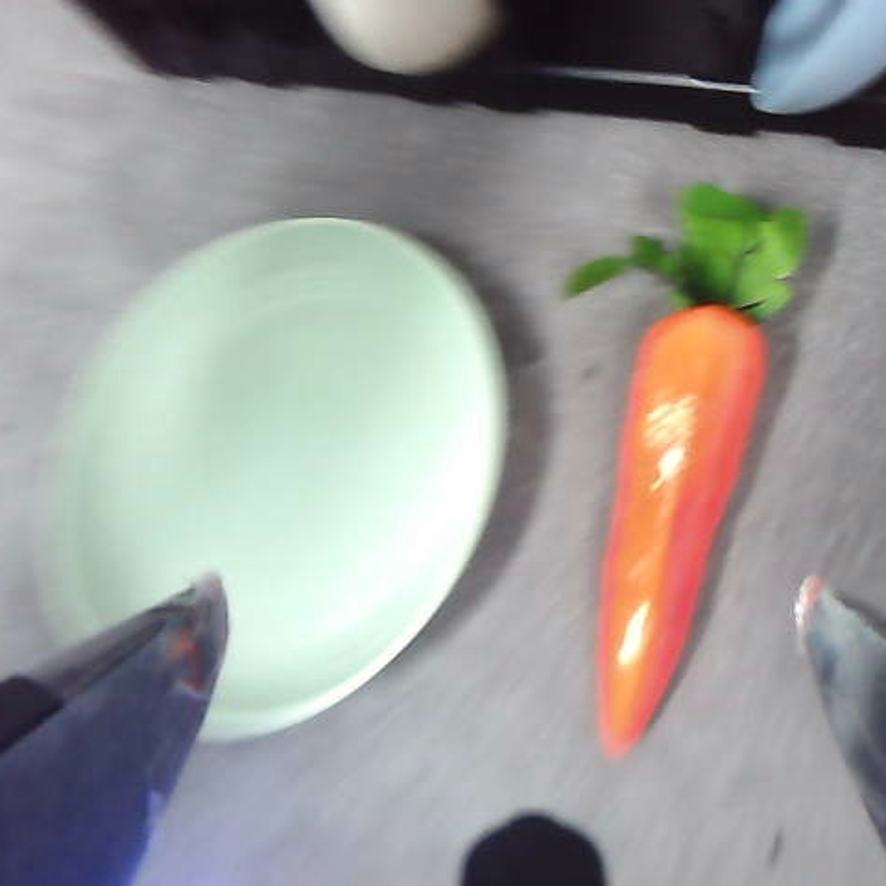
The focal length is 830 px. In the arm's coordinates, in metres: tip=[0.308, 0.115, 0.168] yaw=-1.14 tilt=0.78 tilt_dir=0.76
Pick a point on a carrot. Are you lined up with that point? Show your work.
Carrot: pixel (676, 484)
Spot straight below the gripper: (653, 674)
Gap right in the picture: about 0.012 m
Gap up in the picture: about 0.055 m
Picture right, in the arm's axes = (cos(yaw), sin(yaw)) = (cos(-1.14), sin(-1.14)) = (0.418, -0.909)
Picture up, in the arm's axes = (-sin(yaw), cos(yaw)) = (0.909, 0.418)
Move = gap right * picture right + gap up * picture up = 0.012 * (0.418, -0.909) + 0.055 * (0.909, 0.418) = (0.055, 0.012) m
New position = tip + move = (0.308, 0.115) + (0.055, 0.012) = (0.363, 0.127) m
Distance to move = sqrt(0.055^2 + 0.012^2) = 0.056 m
Lined up (within 0.02 m)? 0.056 >= 0.02, so no
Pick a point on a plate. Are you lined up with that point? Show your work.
Plate: pixel (275, 462)
Spot straight below the gripper: (653, 674)
Gap right in the picture: about -0.154 m
Gap up in the picture: about 0.088 m
Picture right, in the arm's axes = (cos(yaw), sin(yaw)) = (cos(-1.14), sin(-1.14)) = (0.418, -0.909)
Picture up, in the arm's axes = (-sin(yaw), cos(yaw)) = (0.909, 0.418)
Move = gap right * picture right + gap up * picture up = -0.154 * (0.418, -0.909) + 0.088 * (0.909, 0.418) = (0.016, 0.177) m
New position = tip + move = (0.308, 0.115) + (0.016, 0.177) = (0.324, 0.292) m
Distance to move = sqrt(0.016^2 + 0.177^2) = 0.178 m
Lined up (within 0.02 m)? 0.178 >= 0.02, so no
